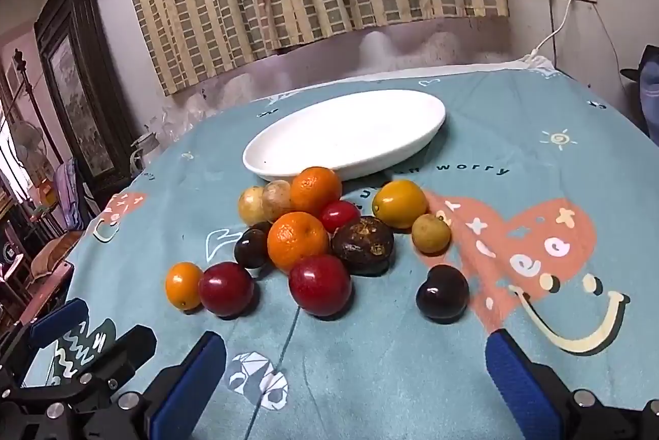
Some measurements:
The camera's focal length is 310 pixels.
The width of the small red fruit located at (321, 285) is 37 mm.
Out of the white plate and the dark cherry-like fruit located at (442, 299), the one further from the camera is the white plate.
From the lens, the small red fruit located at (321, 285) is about 183 mm away.
